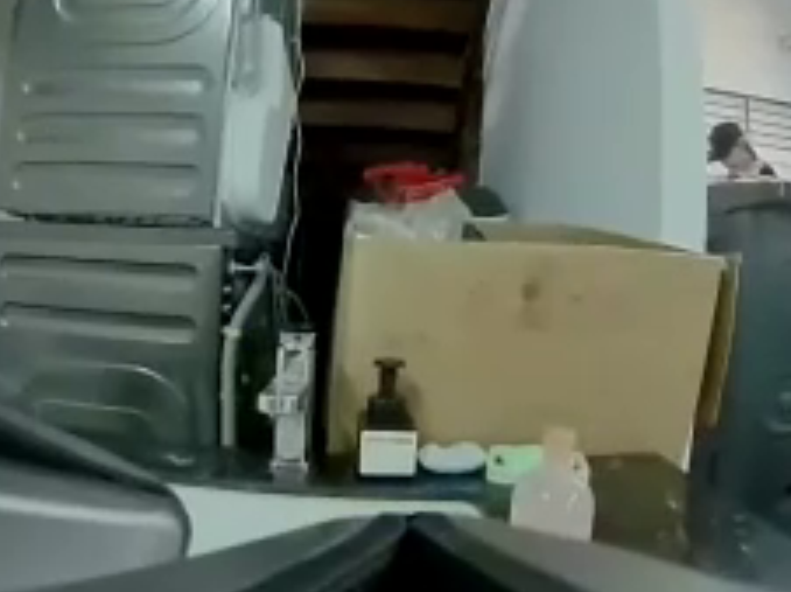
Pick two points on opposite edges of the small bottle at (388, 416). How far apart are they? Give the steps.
True size ≈ 13.8 cm
Edge pixels: (388, 359), (388, 478)
Size in pixels = 478 − 359 = 119 px
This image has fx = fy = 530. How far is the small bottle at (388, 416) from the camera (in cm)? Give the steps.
Distance from the camera = focal length × true size / size in pixels = 530 × 13.8 / 119 = 61.5 cm
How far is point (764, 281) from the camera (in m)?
1.017
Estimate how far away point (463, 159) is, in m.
2.648
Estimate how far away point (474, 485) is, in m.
0.587
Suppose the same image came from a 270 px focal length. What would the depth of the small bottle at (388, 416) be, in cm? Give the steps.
Distance from the camera = focal length × true size / size in pixels = 270 × 13.8 / 119 = 31.3 cm
